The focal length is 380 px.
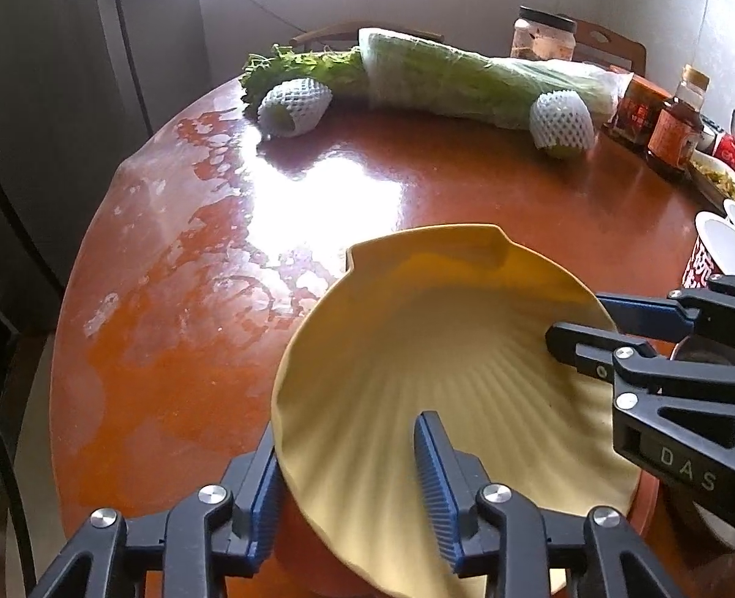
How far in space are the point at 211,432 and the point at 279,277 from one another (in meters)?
0.091

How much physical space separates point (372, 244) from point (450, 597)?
0.387 ft

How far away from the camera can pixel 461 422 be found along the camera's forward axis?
0.137 metres

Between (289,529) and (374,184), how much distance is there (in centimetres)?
22.4

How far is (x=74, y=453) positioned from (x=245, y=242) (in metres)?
0.155

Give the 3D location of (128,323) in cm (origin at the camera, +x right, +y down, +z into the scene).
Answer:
(-13.3, 1.2, 17.8)

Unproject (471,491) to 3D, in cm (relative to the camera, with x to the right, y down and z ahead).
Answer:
(2.5, 4.5, 7.9)

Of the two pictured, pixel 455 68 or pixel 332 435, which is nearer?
pixel 332 435

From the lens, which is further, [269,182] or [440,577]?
[269,182]

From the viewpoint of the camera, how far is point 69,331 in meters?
0.171

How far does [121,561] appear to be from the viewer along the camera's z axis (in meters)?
0.051

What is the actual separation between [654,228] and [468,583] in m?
0.323

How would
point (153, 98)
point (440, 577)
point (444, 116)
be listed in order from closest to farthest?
point (440, 577) < point (444, 116) < point (153, 98)

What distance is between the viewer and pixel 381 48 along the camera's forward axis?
0.963 feet

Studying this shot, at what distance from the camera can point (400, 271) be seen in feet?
0.485

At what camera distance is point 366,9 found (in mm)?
986

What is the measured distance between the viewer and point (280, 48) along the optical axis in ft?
1.027

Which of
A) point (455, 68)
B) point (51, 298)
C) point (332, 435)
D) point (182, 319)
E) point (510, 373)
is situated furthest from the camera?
point (51, 298)

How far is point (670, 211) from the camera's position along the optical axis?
0.937ft

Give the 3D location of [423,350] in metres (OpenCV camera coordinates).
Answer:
(0.022, 0.020, 0.148)

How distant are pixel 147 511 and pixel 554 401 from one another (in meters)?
0.179

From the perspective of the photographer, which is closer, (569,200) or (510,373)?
(510,373)

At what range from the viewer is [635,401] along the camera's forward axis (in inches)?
3.43
